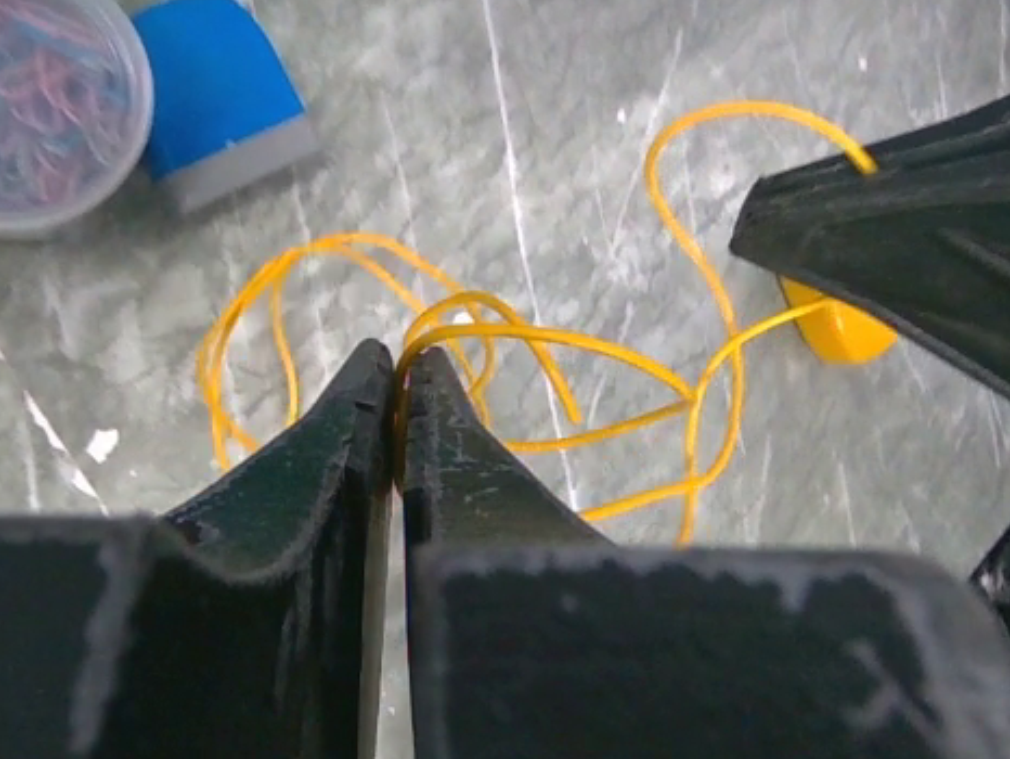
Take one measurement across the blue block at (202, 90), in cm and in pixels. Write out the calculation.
Actual size ≈ 5.2 cm
Endpoints: (159, 3), (249, 183)
Size in the image = sqrt((249 - 159)^2 + (183 - 3)^2) = 201 px
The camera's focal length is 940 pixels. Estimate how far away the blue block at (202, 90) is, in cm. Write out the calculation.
Depth = focal length * actual size / size in the image = 940 * 5.2 / 201 = 24.3 cm
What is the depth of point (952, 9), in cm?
42.9
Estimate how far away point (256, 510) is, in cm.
8.2
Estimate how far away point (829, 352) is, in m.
0.356
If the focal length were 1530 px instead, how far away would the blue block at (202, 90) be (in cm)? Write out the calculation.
Depth = focal length * actual size / size in the image = 1530 * 5.2 / 201 = 39.6 cm
